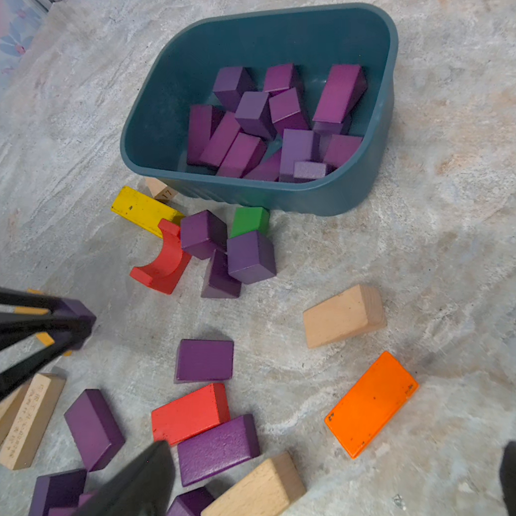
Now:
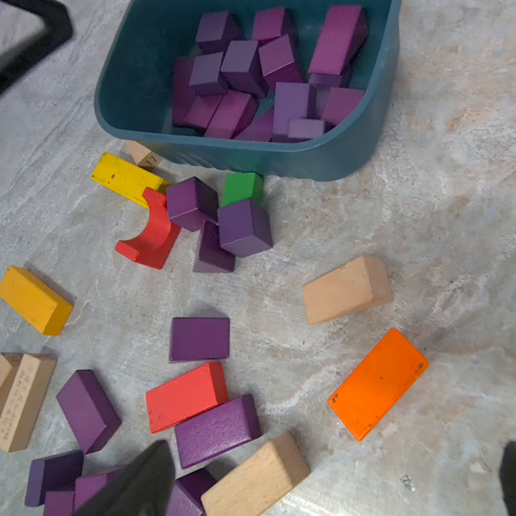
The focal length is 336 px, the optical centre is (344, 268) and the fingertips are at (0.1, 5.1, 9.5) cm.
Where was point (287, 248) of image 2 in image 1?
[290, 276]
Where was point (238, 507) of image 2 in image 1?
out of view
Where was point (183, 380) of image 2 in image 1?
[187, 399]
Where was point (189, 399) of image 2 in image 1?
[193, 418]
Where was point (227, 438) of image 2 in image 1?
[228, 456]
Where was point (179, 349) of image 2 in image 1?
[185, 370]
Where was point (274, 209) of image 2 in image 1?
[279, 240]
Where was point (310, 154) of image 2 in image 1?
[313, 192]
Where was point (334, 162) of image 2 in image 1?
[335, 200]
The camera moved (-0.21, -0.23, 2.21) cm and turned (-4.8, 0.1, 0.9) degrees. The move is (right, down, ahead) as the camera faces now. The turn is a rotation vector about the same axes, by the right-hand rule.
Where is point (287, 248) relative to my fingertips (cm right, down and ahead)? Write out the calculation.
Same point in image 1: (290, 276)
Lens distortion: small
Without the rotation = (290, 276) rotated by (4.8, -0.1, -0.9) degrees = (289, 249)
Shift in x = 289 - 287 = 2 px, too small to triangulate
Estimated depth ~ 28.4 cm
Right of the camera = (x - centre x) * depth / focal length = (287 - 344) * 28.4 / 336 = -4.8 cm
Down from the camera = (y - centre y) * depth / focal length = (248 - 268) * 28.4 / 336 = -1.7 cm
From the fingertips = (right, down, depth) - fingertips = (-4.8, -1.7, 28.4) - (0.1, 5.1, 9.5) = (-4.9, -6.8, 18.9) cm
Is that point where the fingertips would close? no
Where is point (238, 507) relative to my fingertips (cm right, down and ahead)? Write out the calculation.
Same point in image 1: out of view, so can't triangulate
Estimated depth ~ 22.1 cm
Right of the camera ~ -6.9 cm
Down from the camera ~ 14.7 cm
From the fingertips = (right, down, depth) - fingertips = (-6.9, 14.7, 22.1) - (0.1, 5.1, 9.5) = (-7.0, 9.6, 12.6) cm
Is that point where the fingertips would close? no
